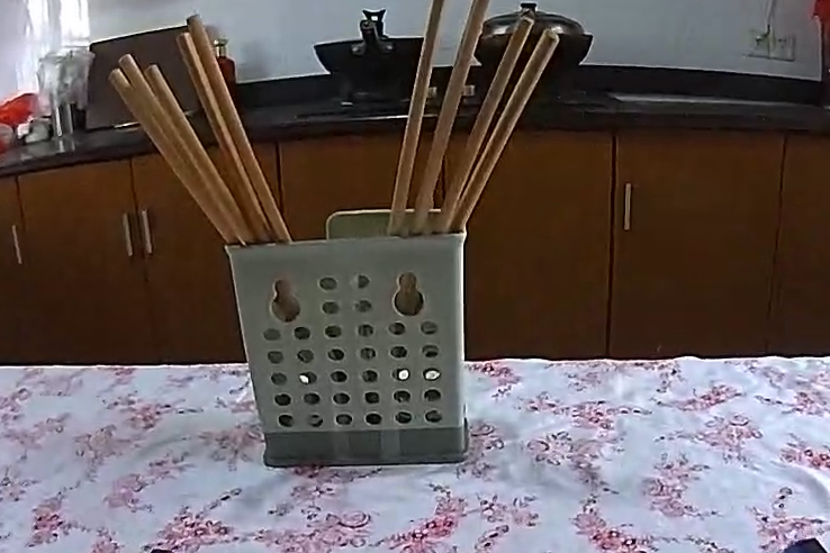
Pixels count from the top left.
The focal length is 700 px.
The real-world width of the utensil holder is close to 12 cm.
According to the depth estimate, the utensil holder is 37 cm from the camera.
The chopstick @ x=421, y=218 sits 35 cm from the camera.
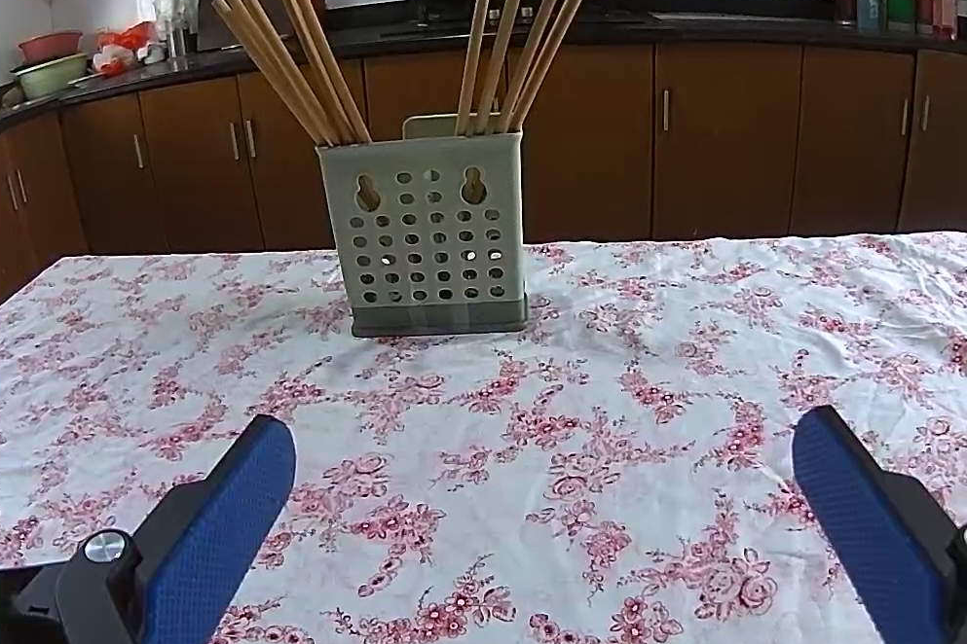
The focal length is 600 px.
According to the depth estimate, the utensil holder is 37 cm from the camera.
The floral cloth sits 21 cm from the camera.
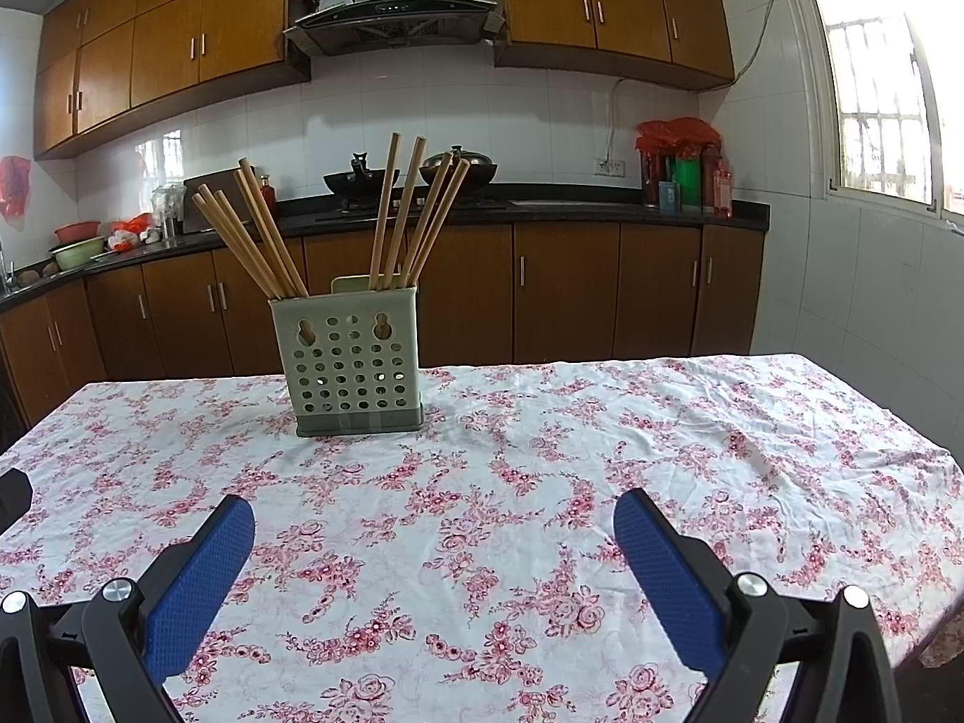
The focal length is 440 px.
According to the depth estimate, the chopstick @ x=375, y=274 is 35 cm from the camera.
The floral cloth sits 21 cm from the camera.
